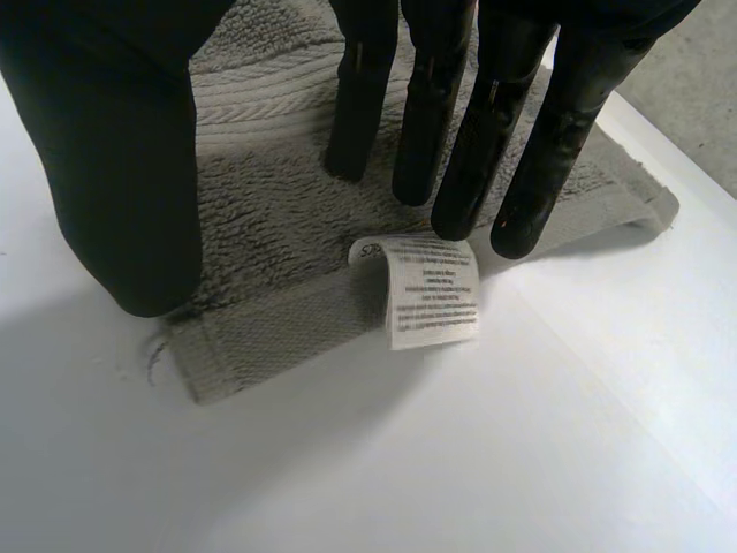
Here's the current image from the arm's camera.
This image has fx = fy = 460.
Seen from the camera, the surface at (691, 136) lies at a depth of 56.4 centimeters.
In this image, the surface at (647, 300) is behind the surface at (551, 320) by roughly 5.3 centimeters.
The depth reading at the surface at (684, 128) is 56.5 centimeters.
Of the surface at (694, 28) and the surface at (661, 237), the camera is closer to the surface at (661, 237).
